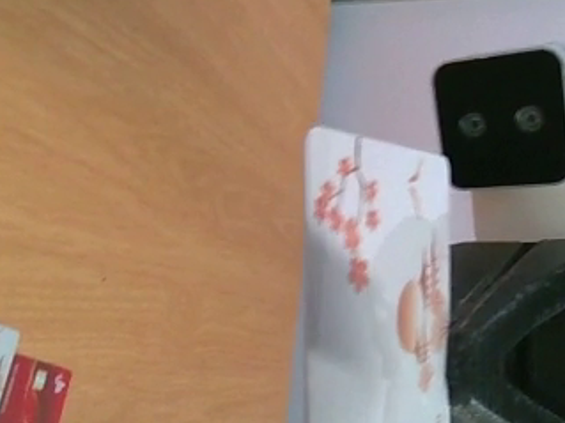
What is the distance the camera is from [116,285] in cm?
50.3

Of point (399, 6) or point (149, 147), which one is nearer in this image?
point (149, 147)

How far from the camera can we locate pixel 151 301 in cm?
54.3

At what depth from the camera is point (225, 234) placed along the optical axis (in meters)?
0.66

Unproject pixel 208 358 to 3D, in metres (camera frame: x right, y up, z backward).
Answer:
(-0.065, -0.131, -0.626)

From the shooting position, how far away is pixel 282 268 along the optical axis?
2.548ft

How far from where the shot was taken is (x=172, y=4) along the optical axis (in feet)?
1.85

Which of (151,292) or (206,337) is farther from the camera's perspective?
(206,337)

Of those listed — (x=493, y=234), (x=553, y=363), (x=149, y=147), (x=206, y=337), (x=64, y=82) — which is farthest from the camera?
(x=206, y=337)

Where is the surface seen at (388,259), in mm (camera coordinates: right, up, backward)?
(17, -8, -112)

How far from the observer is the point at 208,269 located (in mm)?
624

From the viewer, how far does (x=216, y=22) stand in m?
0.63

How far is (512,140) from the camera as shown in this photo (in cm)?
20.9

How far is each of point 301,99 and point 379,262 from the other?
72.3 cm

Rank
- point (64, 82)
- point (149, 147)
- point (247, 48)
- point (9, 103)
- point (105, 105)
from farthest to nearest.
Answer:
point (247, 48), point (149, 147), point (105, 105), point (64, 82), point (9, 103)

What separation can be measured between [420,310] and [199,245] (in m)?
0.50

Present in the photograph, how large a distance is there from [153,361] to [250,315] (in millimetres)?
174

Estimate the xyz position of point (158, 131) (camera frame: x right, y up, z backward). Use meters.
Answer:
(-0.094, 0.061, -0.550)

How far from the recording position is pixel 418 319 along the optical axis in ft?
0.40

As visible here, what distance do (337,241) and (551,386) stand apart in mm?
109

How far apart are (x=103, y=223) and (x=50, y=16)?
13.7cm

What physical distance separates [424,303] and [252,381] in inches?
23.88

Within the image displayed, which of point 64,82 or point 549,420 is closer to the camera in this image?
point 549,420
